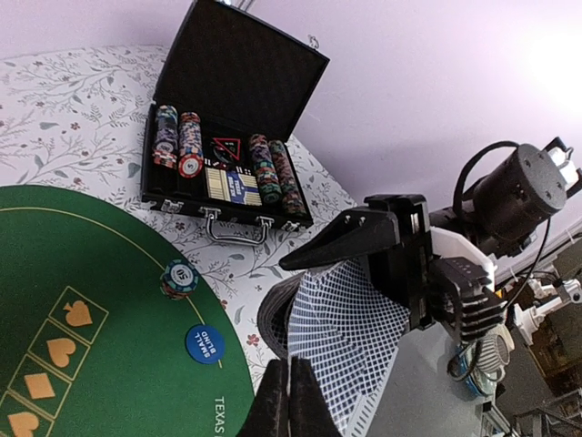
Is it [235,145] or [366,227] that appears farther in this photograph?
[235,145]

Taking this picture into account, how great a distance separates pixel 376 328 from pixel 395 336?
0.014m

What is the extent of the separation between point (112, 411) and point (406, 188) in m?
0.731

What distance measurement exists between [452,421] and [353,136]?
0.708 m

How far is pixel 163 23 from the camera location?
611mm

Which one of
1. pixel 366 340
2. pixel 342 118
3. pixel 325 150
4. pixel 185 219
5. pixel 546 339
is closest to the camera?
pixel 366 340

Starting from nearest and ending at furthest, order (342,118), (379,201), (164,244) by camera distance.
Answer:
(379,201) < (164,244) < (342,118)

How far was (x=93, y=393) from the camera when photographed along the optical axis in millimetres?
227

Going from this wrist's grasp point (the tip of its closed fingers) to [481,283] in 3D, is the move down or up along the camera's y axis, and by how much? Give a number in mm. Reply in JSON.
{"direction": "up", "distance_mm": 18}

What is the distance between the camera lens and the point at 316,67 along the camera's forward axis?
0.576 metres

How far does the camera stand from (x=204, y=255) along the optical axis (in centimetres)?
41.1

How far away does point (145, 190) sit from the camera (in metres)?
0.375

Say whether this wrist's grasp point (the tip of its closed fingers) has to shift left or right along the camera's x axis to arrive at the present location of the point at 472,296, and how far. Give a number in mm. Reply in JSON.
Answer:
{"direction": "right", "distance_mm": 84}

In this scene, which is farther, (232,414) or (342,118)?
(342,118)

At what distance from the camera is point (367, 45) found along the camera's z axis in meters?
0.639

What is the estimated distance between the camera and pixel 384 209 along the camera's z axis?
0.215 meters

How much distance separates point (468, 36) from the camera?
515 mm

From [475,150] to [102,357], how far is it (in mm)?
770

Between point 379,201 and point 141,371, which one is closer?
point 379,201

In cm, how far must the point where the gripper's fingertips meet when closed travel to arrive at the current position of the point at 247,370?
29.3

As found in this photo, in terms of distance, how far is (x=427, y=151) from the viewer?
67.0 centimetres

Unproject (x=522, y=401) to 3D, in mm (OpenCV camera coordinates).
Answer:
(2732, 2190, 2436)

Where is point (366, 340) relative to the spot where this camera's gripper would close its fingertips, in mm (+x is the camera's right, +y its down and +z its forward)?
(42, 17, 63)

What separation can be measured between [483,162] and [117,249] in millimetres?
727

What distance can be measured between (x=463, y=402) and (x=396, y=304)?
608 millimetres

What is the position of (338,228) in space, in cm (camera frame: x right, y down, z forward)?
(3.7, 1.0, 22.8)

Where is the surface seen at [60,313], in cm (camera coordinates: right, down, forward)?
(-23.7, 10.3, 25.0)
